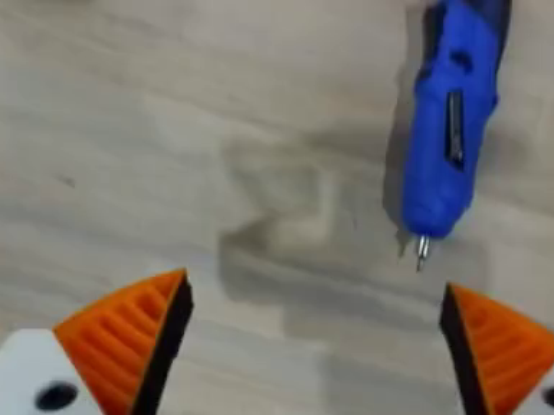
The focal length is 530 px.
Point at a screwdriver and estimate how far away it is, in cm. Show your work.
Pixel: (468, 38)
Edge pixels: (412, 127), (483, 138)
Size in pixels = √((483 − 412)² + (138 − 127)²) = 72 px
Real size ≈ 4.6 cm
Depth = focal length × real size ÷ size in pixels = 530 × 4.6 ÷ 72 = 33.9 cm
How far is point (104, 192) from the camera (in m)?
0.37
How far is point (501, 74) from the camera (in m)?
0.37
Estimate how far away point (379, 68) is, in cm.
36.5
